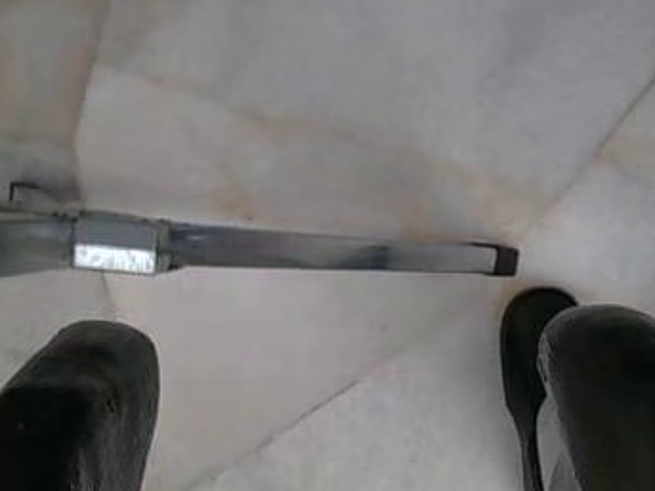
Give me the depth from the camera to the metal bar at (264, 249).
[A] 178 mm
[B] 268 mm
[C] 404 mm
C
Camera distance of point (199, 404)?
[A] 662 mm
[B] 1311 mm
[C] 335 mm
A
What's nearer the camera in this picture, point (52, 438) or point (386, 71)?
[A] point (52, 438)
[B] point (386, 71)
A
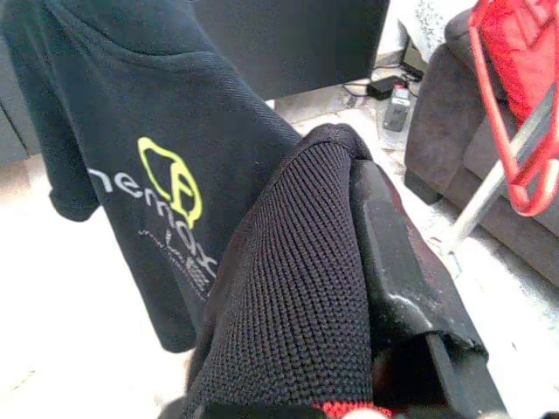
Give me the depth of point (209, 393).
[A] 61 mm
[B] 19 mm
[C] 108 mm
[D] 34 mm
A
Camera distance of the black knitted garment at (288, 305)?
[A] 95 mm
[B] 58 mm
B
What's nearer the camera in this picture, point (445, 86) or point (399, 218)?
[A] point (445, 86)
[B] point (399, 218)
B
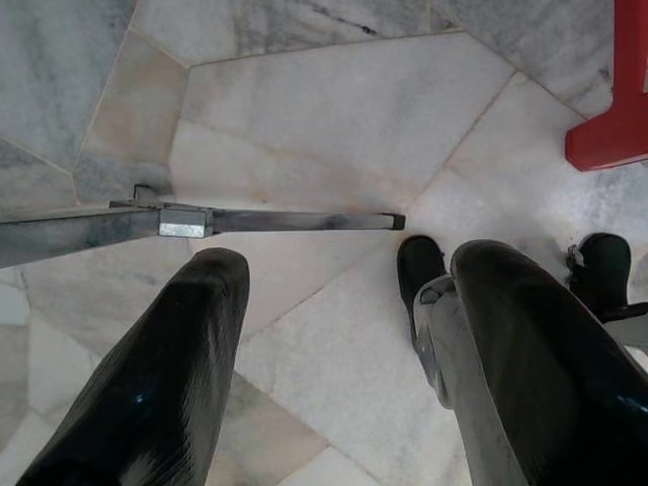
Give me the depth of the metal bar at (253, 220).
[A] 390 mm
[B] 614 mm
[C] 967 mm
A
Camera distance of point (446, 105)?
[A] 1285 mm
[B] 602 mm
B
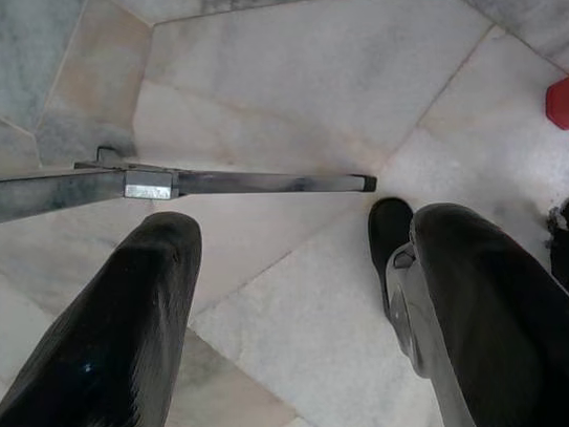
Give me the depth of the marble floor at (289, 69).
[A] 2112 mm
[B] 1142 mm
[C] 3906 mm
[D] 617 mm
D
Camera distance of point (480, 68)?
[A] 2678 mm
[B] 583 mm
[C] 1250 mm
B
